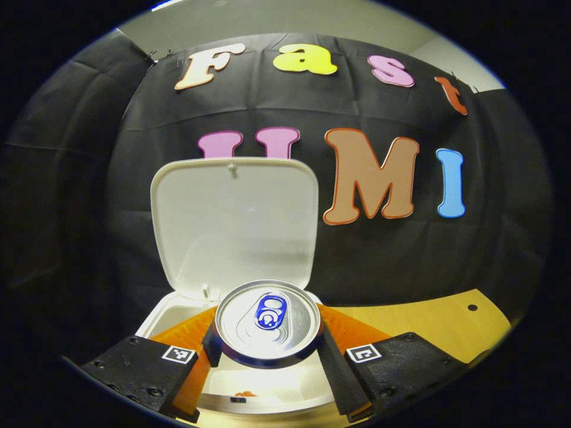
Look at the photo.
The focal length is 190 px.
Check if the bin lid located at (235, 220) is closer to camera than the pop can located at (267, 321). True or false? false
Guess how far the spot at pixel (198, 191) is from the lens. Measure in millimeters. 188
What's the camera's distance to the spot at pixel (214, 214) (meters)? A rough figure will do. 0.21
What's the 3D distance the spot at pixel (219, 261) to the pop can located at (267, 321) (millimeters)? 139
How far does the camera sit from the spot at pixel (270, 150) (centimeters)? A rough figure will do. 52
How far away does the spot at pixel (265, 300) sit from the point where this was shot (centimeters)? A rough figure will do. 12
